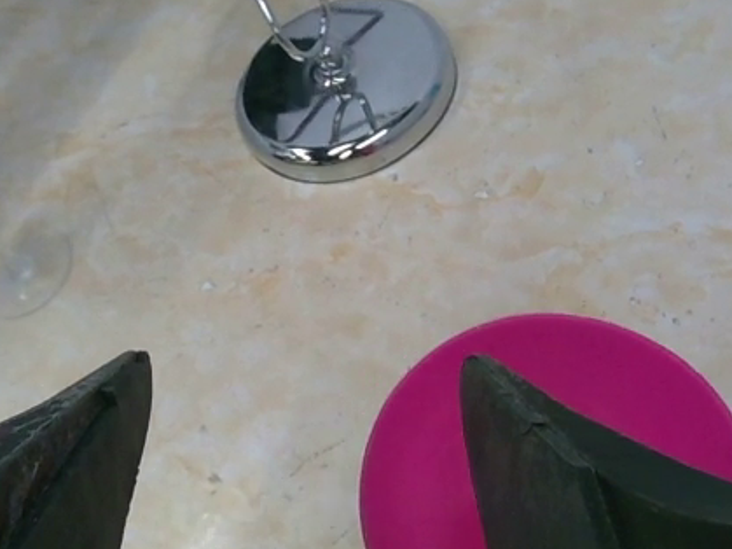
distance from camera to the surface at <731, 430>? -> 14.7 centimeters or so.
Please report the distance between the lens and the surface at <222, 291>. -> Looks like 40.5 centimeters.
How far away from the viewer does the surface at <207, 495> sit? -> I'd say 34.5 centimeters.
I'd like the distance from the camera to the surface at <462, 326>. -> I'd say 35.4 centimeters.
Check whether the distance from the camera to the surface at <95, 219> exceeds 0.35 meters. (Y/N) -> Y
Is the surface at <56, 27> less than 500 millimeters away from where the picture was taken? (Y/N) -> N
